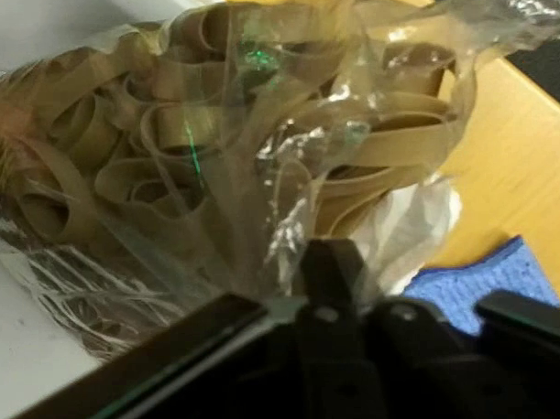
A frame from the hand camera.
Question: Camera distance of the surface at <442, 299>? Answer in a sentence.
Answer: Judging by eye, the surface at <442, 299> is 512mm from the camera.

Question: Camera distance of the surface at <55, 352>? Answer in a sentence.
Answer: Judging by eye, the surface at <55, 352> is 390mm from the camera.

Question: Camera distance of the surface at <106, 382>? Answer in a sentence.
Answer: Judging by eye, the surface at <106, 382> is 105mm from the camera.

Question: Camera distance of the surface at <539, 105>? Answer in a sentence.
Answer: Judging by eye, the surface at <539, 105> is 499mm from the camera.

